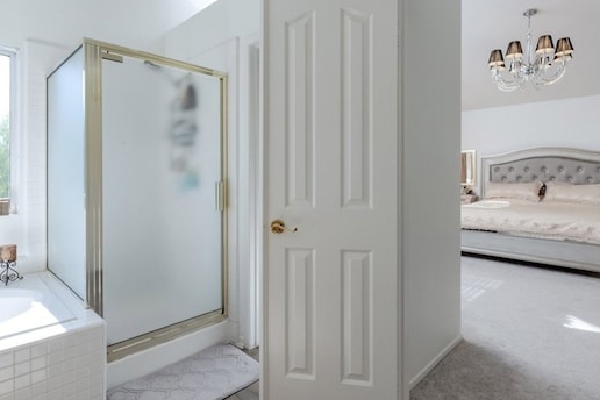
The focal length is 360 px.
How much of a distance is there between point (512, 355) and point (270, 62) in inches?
88.1

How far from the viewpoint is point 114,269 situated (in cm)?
200

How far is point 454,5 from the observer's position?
2.16 metres

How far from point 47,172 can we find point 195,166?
1.03 metres

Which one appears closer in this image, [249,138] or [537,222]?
[249,138]

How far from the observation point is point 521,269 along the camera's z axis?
4159 mm

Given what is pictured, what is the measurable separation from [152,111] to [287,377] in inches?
64.8

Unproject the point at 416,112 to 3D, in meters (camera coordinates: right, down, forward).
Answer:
(0.59, -0.45, 1.81)

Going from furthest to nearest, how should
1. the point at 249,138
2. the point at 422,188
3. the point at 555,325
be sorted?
1. the point at 555,325
2. the point at 249,138
3. the point at 422,188

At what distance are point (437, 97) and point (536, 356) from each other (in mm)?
1698

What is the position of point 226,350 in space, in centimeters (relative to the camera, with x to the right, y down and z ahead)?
(-48, 97, 232)

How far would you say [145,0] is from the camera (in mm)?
2779

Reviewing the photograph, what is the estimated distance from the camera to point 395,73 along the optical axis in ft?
4.76

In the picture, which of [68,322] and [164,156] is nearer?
[68,322]

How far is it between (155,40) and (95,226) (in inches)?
67.7

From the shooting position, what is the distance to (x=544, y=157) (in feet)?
19.0

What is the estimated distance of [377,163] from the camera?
1.49 m

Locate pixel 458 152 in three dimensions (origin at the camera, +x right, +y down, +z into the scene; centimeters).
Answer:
(101, -30, 229)

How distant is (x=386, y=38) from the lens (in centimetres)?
146

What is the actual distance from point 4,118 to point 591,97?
7.08 m

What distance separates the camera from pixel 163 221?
2207 millimetres

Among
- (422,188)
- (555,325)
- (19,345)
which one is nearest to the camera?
(19,345)
